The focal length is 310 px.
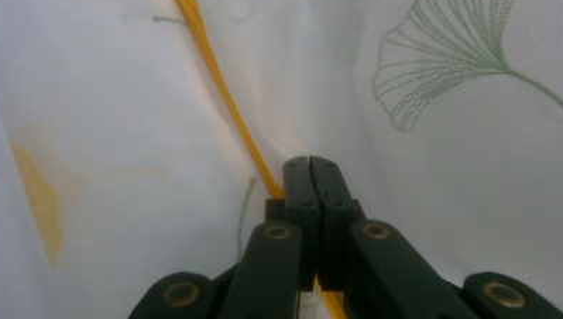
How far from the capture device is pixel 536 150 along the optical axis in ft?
0.46

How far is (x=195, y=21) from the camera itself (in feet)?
0.43

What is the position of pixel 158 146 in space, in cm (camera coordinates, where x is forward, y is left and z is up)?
(12.1, 4.9, 0.5)

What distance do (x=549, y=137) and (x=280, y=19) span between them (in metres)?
0.14

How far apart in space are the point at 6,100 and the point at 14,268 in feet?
0.21

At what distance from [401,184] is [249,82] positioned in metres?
0.08

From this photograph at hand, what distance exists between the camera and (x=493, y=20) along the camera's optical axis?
0.15 m

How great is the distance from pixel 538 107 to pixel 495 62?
0.03 metres

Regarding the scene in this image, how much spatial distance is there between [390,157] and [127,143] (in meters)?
0.11

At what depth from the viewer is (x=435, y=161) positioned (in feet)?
0.46

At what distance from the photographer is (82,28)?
0.12 metres

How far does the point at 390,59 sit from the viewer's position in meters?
0.14

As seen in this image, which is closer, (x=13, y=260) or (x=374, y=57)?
(x=13, y=260)

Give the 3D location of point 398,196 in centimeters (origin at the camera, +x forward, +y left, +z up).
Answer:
(13.1, -5.0, -1.6)

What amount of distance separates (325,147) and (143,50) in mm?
85

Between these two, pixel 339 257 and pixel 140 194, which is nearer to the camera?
pixel 339 257

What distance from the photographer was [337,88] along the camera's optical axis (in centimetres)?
13.7

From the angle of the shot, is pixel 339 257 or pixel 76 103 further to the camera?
pixel 76 103

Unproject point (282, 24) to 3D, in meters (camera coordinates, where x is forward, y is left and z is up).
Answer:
(0.134, -0.001, 0.059)

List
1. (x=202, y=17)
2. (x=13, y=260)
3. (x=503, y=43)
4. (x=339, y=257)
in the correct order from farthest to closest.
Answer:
(x=503, y=43), (x=202, y=17), (x=13, y=260), (x=339, y=257)

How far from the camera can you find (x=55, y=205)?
11.2cm

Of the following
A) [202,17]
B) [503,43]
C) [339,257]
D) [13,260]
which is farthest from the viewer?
[503,43]

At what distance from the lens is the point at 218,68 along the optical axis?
130 millimetres
